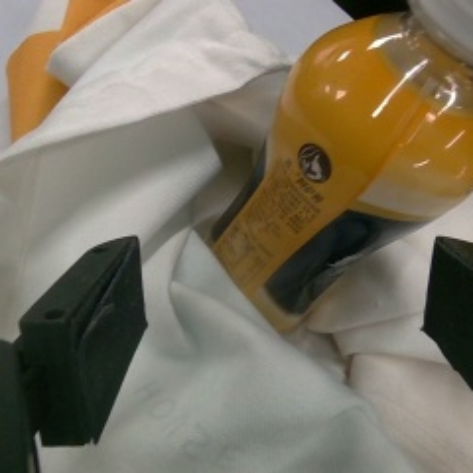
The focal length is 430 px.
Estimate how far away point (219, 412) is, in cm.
13.6
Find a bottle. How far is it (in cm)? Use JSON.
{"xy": [377, 152], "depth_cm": 9.9}
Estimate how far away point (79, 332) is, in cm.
6.8
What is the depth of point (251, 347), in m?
0.137
